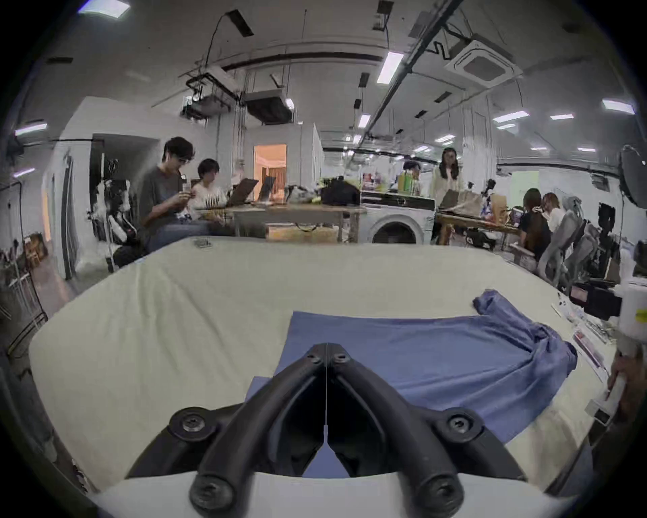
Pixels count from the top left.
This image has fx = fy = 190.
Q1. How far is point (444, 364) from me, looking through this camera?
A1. 256 mm.

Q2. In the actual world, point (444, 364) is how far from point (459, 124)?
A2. Just about 8074 mm.

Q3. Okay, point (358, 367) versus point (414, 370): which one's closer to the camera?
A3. That's point (358, 367).

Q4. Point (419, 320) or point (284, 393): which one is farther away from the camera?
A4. Point (419, 320).

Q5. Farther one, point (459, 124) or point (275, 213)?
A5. The more distant is point (459, 124).

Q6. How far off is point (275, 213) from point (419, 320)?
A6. I get 1041 mm.

